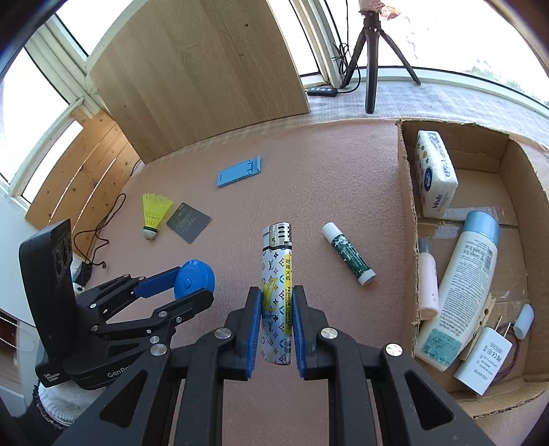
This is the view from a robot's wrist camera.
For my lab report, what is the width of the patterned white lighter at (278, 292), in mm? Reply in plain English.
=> Approximately 16 millimeters.
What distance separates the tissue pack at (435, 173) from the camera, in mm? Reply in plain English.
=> Close to 133 millimeters.
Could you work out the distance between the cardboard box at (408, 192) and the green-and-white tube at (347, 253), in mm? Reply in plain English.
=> 77 millimeters
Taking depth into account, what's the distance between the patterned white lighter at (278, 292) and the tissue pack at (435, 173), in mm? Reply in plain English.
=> About 156 millimeters, straight-line.
